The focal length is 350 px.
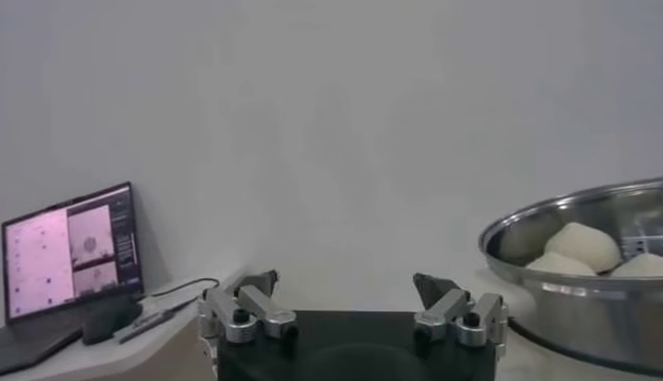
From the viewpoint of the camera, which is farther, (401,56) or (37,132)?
(37,132)

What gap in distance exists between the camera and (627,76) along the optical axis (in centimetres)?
61.7

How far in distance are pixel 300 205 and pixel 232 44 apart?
1.269ft

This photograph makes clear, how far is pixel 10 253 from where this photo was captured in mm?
848

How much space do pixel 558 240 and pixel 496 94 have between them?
341 mm

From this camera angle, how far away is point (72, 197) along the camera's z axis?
86.7cm

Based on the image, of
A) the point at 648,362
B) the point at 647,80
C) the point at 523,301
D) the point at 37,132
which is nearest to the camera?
the point at 648,362

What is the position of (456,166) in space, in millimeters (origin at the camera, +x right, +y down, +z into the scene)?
(246, -48, 691)

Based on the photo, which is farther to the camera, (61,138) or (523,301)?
(61,138)

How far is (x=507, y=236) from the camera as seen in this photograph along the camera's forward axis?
44.8 centimetres

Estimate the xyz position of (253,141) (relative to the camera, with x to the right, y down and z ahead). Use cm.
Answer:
(-17.1, -10.7, 77.2)

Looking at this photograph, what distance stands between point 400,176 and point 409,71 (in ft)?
0.689

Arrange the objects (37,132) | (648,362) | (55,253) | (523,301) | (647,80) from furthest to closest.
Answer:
1. (37,132)
2. (55,253)
3. (647,80)
4. (523,301)
5. (648,362)

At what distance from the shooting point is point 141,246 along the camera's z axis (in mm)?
832

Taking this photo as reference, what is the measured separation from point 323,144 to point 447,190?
270 millimetres

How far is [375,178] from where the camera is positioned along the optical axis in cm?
72.3

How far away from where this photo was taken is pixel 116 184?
842mm

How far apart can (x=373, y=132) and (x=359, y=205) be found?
0.502 feet

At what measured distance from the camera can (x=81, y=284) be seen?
779 millimetres

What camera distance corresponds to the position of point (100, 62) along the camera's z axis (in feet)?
2.758

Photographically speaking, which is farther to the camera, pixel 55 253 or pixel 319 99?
pixel 55 253

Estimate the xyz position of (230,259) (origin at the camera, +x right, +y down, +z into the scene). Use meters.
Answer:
(-0.229, 0.156, 0.789)

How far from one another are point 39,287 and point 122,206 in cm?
27.6
